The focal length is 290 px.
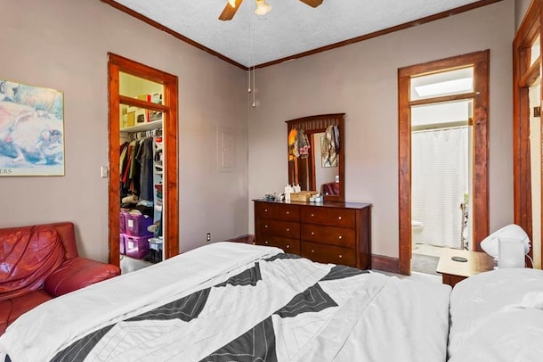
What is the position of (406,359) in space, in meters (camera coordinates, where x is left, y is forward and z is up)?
(-0.39, 0.84, -0.52)

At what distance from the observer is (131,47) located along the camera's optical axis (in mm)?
3065

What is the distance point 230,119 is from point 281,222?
176 cm

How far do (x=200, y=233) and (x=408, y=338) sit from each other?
323 cm

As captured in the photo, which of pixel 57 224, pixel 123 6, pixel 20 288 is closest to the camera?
pixel 20 288

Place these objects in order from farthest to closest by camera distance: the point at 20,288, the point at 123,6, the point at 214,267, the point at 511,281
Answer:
the point at 123,6 → the point at 20,288 → the point at 214,267 → the point at 511,281

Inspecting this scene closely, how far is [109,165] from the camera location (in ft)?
9.38

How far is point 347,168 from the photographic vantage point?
12.4 ft

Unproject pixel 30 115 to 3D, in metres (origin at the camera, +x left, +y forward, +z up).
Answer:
(1.93, 2.31, 0.53)

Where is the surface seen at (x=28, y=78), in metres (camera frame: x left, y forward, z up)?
(1.97, 2.32, 0.82)

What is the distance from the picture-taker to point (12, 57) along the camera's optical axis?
2241 mm

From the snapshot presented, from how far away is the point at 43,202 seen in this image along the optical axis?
2.40m

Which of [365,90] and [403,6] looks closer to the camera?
[403,6]

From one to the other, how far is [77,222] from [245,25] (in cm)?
271

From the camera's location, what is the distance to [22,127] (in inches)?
89.1

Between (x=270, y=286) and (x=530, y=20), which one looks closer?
(x=270, y=286)

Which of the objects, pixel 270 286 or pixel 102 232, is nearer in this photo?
pixel 270 286

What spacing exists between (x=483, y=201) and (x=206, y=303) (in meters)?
3.04

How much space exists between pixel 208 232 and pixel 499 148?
350cm

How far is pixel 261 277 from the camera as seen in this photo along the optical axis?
153cm

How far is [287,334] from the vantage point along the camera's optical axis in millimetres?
1004

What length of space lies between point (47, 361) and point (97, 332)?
0.14 metres

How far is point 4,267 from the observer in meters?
1.96
